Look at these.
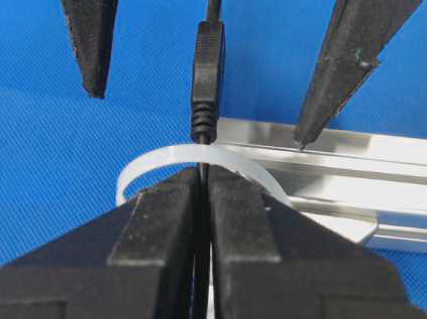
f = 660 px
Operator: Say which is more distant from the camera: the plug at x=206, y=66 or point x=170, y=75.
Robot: Point x=170, y=75
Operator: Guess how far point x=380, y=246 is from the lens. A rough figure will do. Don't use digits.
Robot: Twenty-two centimetres
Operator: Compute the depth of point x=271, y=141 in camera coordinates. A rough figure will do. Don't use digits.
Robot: Twenty-one centimetres
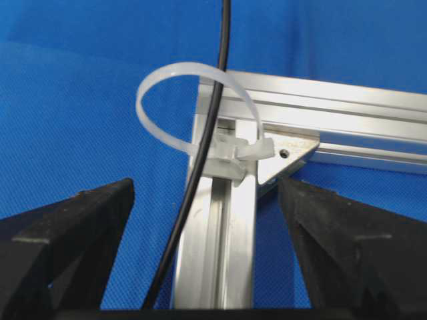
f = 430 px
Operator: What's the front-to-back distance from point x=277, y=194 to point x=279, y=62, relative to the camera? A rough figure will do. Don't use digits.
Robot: Four centimetres
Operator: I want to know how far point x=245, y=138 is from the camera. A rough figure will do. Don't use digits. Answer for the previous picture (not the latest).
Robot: Twenty-one centimetres
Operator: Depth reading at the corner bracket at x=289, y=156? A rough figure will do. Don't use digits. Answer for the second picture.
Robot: Nineteen centimetres
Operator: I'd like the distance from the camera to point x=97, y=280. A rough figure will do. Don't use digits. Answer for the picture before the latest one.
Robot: Nine centimetres
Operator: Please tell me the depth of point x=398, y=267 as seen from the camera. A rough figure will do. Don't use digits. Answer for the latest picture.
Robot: Eight centimetres
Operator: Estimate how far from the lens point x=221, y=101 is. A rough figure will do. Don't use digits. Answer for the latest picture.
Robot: Nineteen centimetres
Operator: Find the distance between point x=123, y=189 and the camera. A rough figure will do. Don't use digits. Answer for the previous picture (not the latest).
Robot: Fifteen centimetres
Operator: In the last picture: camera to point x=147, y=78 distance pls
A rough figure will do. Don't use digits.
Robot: Thirteen centimetres
